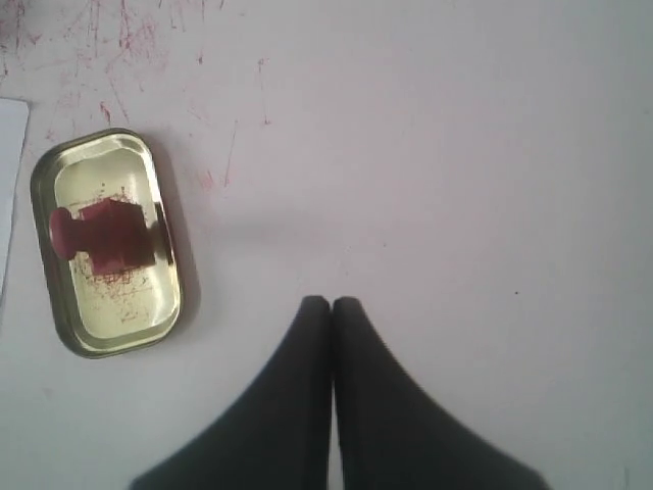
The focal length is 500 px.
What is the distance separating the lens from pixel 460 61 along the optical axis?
0.282m

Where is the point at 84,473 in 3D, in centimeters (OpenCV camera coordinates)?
(-14.4, 14.7, 30.1)

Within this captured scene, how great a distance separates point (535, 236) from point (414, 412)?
0.701 ft

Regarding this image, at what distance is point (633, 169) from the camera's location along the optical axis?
0.846ft

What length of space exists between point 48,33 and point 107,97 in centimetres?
6.5

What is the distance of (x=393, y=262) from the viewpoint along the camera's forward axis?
0.910ft

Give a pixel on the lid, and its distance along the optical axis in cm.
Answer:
(111, 321), 30.6 cm

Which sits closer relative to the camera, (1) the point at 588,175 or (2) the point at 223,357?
(1) the point at 588,175

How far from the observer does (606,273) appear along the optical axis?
255 millimetres

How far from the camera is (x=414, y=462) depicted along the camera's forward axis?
6.5 cm

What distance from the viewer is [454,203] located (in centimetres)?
27.4

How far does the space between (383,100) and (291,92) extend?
55mm

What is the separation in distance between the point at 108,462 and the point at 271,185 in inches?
7.46

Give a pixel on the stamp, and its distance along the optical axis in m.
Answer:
(101,233), 0.287 m

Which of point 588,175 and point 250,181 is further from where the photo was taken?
point 250,181

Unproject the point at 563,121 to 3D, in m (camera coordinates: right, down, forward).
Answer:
(0.125, -0.054, 0.267)

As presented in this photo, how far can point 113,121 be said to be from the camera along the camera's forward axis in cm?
32.0

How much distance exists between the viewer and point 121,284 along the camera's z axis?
0.307m

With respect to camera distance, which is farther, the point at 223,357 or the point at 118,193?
the point at 118,193
